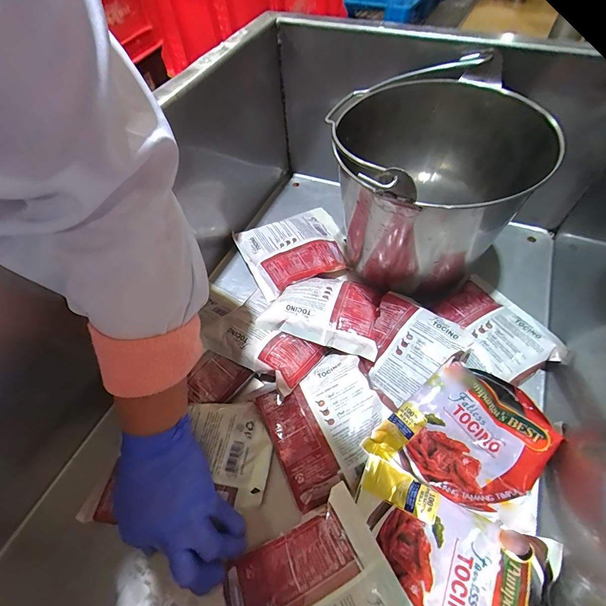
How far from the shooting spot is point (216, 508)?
0.31m

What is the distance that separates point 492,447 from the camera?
312 millimetres

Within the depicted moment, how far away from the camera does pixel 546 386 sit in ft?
1.22

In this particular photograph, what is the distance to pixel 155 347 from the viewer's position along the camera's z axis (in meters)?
0.26

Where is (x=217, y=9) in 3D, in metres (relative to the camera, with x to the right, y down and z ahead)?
(-0.196, -0.676, 0.745)

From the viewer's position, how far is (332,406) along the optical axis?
0.35 metres

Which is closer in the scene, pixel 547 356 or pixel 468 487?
pixel 468 487

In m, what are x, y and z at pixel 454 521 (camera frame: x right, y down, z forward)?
(0.133, 0.192, 0.285)

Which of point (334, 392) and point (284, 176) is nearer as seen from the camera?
point (334, 392)

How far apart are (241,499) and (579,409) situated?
359 mm

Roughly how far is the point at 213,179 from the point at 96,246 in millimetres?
419

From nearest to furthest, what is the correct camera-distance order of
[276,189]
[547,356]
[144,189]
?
[144,189]
[547,356]
[276,189]

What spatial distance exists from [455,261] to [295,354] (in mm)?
249

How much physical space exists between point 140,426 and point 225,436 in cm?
8.7

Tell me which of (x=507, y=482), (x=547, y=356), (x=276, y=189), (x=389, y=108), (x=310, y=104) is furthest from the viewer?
(x=276, y=189)

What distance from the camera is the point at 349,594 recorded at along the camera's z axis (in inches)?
10.17

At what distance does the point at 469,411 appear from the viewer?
32.0 cm

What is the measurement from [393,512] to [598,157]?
1.519ft

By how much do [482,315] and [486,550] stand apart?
9.11 inches

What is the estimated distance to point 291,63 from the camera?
0.47 m

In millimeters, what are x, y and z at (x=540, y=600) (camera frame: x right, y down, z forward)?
(183, 229, 249)

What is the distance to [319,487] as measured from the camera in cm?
32.5

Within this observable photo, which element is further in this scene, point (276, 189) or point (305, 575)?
point (276, 189)
